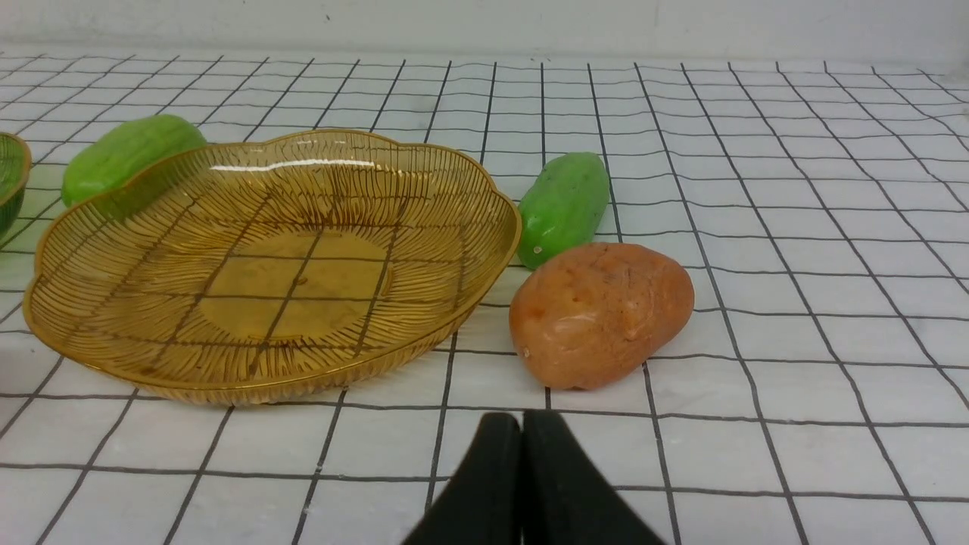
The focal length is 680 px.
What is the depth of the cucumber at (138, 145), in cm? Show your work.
True size ≈ 8.6 cm
Edges: (63, 182), (188, 122)
Size in the image = √((188 − 63)² + (182 − 122)²) = 139 px
Depth = focal length × true size ÷ size in the image = 680 × 8.6 ÷ 139 = 42.1 cm
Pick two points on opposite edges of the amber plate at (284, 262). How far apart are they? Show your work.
True size ≈ 24.3 cm
Edges: (24, 304), (520, 234)
Size in the image = √((520 − 24)² + (304 − 234)²) = 501 px
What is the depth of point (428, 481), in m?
0.28
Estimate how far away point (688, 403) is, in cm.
32.2
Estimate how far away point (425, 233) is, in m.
0.44
